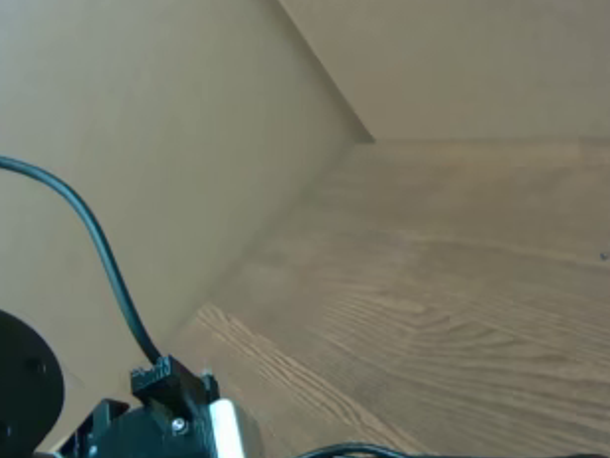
Question: Please tell me the depth of the surface at column 543, row 211 as seen from the camera. Measure in centimeters. Just the number.
Answer: 65.1

Question: Measure how far the surface at column 131, row 246 and the surface at column 543, row 211 are from each other. Measure in centimeters. Just the number.
Answer: 62.9

Question: At what distance from the camera does the surface at column 12, row 207 appear in centimeters? Just the number.
Answer: 94.1

Question: How far does the surface at column 335, row 377 lie from the point of view of this shot in centimeters? Just the number.
Answer: 66.9

Question: What distance separates the surface at column 185, row 193 from the camera in centimeters? Just the number.
Answer: 103.9

